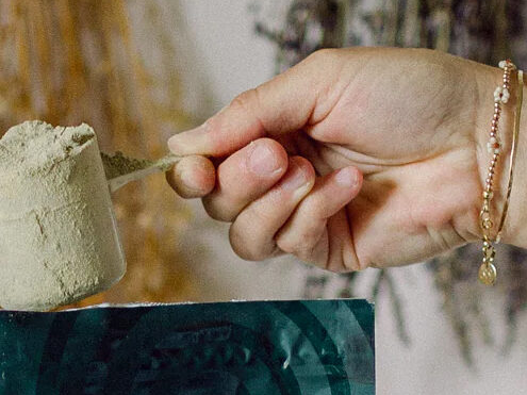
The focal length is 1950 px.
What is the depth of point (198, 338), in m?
0.598
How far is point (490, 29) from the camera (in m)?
0.841
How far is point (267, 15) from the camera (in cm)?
88.0
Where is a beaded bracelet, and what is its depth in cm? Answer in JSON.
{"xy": [493, 162], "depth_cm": 69.7}
